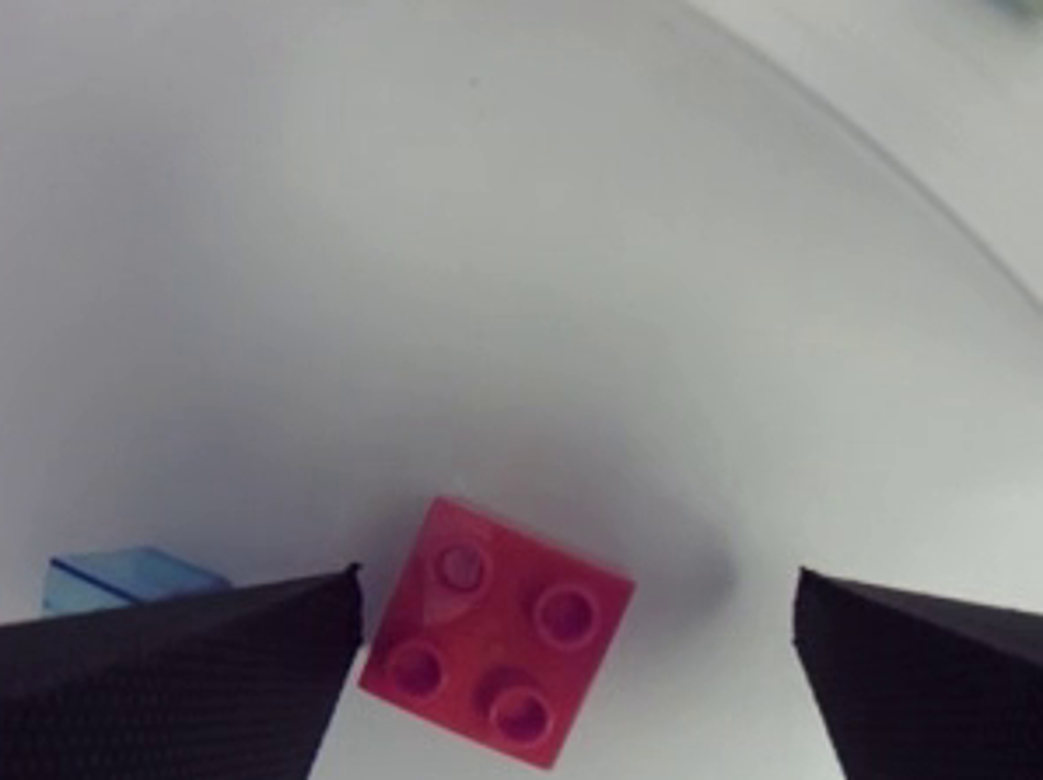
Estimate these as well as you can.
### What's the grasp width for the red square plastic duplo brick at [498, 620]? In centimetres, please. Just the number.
3.0

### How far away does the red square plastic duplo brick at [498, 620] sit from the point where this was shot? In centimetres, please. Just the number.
10.8

